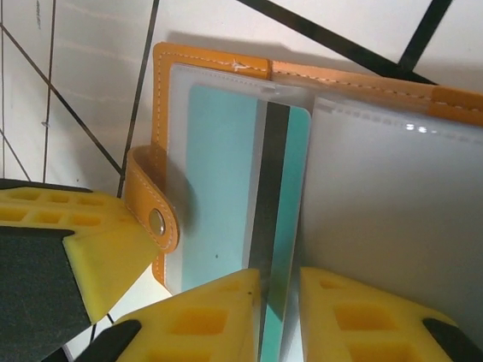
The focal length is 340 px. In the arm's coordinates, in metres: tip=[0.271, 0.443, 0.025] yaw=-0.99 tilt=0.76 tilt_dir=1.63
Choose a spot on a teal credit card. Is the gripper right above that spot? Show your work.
Teal credit card: pixel (218, 174)
Going straight down, the gripper lands at: (280, 284)
Offset right in the picture ~ -0.025 m
Offset up in the picture ~ 0.029 m
Picture right, in the arm's axes = (cos(yaw), sin(yaw)) = (cos(-0.99), sin(-0.99)) = (0.549, -0.836)
Picture up, in the arm's axes = (-sin(yaw), cos(yaw)) = (0.836, 0.549)
Move = offset right * picture right + offset up * picture up = -0.025 * (0.549, -0.836) + 0.029 * (0.836, 0.549) = (0.011, 0.037) m
Target = tip + move = (0.271, 0.443) + (0.011, 0.037) = (0.282, 0.480) m
Length of the move = sqrt(0.011**2 + 0.037**2) = 0.039 m
Lined up (within 0.02 m)? 0.039 >= 0.02, so no
